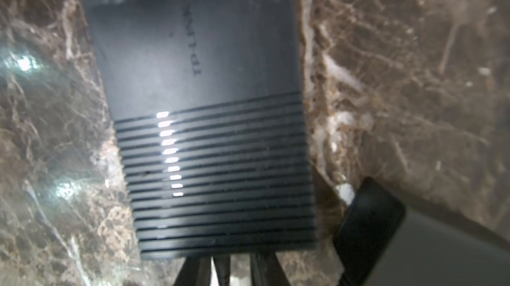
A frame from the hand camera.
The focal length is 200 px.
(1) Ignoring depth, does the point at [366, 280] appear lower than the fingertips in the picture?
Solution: yes
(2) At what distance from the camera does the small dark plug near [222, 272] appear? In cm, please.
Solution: approx. 8 cm
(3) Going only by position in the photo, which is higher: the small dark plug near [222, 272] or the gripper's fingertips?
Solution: the gripper's fingertips
